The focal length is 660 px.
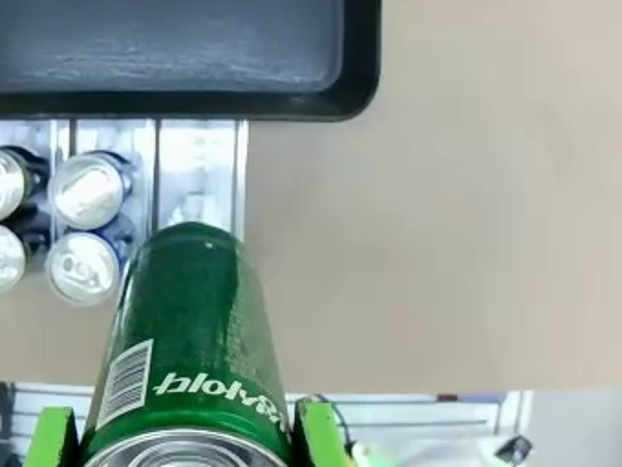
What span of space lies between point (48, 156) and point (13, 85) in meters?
0.173

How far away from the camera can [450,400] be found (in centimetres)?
80.6

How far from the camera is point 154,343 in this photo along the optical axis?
0.491ft

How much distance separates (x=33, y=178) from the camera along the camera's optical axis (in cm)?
46.5

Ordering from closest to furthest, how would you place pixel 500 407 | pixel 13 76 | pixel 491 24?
pixel 13 76
pixel 491 24
pixel 500 407

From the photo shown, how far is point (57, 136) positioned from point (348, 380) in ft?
1.157

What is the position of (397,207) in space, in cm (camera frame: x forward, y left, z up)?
(61.4, -8.1, 2.3)

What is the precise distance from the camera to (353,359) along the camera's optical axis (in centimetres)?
62.9

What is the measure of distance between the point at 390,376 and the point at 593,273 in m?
0.240

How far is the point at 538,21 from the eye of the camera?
2.006 feet

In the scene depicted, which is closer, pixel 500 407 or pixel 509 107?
pixel 509 107

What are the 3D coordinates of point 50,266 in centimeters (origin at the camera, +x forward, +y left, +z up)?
(43.4, 17.8, -2.3)

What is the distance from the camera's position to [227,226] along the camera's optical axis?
585 millimetres

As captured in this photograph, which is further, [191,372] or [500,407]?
[500,407]

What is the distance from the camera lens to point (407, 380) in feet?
2.101

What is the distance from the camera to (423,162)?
2.008 ft

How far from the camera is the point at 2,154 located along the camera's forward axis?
1.438ft

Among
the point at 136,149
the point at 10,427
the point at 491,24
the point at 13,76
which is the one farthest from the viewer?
the point at 10,427

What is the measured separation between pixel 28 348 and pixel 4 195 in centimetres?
20.2

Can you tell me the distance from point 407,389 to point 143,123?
0.355 m

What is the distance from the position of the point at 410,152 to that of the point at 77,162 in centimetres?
30.7

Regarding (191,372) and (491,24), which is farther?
(491,24)

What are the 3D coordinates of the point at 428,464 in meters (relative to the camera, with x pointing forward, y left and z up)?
(0.789, -0.153, -0.283)
